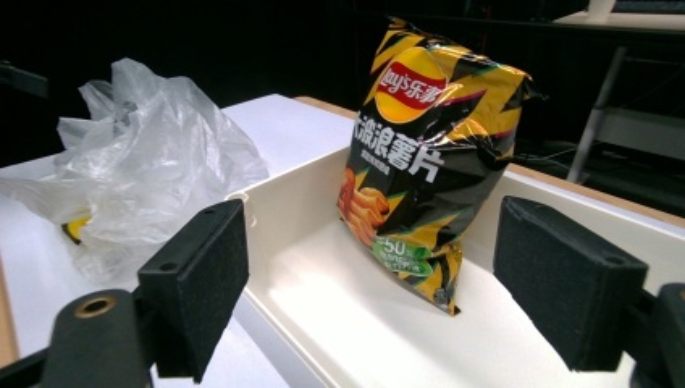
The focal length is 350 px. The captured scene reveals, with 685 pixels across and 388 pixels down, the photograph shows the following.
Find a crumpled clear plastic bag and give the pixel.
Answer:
(138, 170)

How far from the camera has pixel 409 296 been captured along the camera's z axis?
0.294 m

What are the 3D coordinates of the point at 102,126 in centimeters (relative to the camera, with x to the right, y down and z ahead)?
(-29.2, -8.1, 42.5)

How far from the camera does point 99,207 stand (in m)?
0.285

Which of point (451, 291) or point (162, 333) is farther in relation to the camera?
point (451, 291)

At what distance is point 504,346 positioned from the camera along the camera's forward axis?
0.254 m

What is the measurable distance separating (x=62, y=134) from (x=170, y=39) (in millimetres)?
906

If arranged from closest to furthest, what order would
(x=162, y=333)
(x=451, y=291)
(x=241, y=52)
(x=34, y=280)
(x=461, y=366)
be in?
(x=162, y=333) → (x=461, y=366) → (x=451, y=291) → (x=34, y=280) → (x=241, y=52)

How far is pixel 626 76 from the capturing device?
4.798 ft

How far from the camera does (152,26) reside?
1.120m

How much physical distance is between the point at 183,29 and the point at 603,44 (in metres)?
1.264

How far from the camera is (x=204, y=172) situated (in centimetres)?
32.3

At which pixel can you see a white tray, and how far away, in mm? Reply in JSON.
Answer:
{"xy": [340, 298], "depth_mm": 294}

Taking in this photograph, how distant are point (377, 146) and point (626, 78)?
1723 millimetres

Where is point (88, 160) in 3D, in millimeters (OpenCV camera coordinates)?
(-220, -29, 302)

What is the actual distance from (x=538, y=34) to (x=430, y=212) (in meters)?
0.996

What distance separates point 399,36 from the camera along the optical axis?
27.9 cm

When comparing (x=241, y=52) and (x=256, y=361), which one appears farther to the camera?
(x=241, y=52)

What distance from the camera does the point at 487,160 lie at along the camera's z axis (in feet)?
0.768
